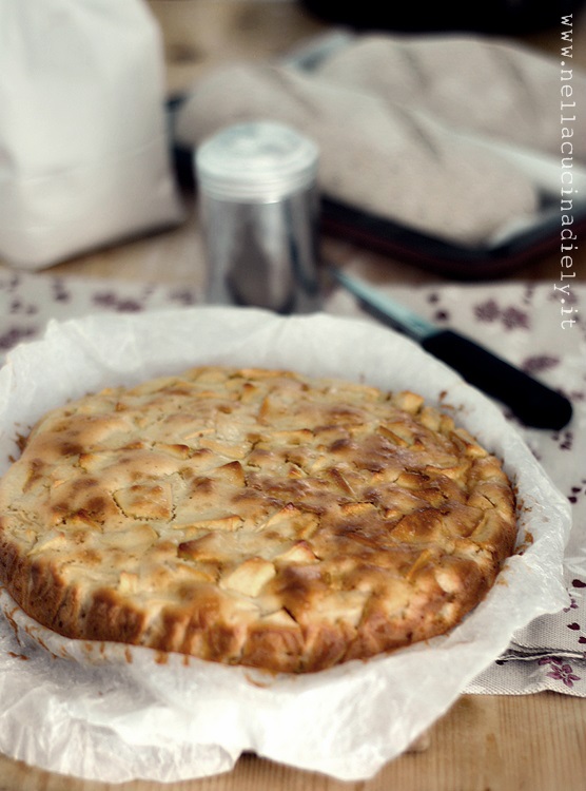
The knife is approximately 1.8 centimeters in width.
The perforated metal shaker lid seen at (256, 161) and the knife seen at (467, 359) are 17.3 centimeters apart.
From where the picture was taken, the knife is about 79.3 centimeters away.
